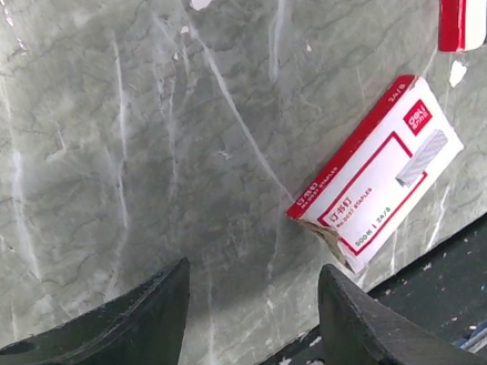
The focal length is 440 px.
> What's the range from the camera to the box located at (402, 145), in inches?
6in
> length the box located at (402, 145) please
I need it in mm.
65mm
